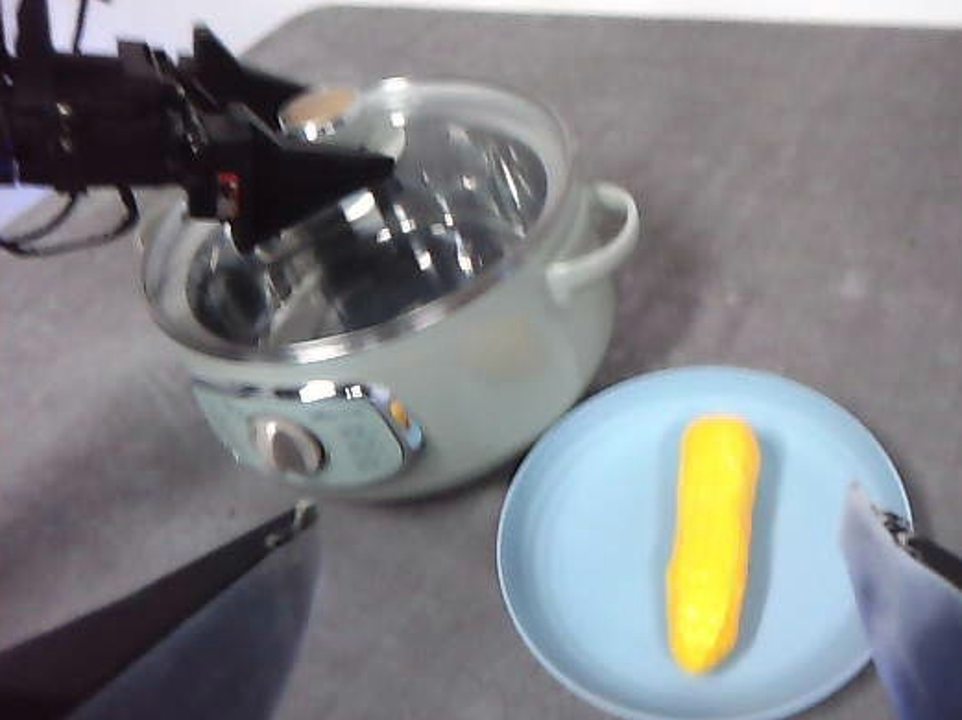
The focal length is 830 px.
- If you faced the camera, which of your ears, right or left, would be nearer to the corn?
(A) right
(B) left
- (B) left
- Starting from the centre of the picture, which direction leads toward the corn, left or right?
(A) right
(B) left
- (A) right
